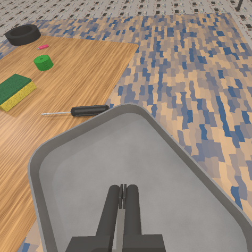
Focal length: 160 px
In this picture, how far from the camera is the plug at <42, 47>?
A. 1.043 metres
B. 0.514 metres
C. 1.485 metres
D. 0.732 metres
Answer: B
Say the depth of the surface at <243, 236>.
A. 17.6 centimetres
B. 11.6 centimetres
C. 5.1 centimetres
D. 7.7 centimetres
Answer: A
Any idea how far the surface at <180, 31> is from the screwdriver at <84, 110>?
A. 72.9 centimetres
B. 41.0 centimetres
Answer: B
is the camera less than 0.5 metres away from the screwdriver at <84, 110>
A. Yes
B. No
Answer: A
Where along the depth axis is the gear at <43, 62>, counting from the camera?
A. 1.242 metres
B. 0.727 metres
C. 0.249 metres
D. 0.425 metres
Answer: D
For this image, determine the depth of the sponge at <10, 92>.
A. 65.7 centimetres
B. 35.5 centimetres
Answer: B
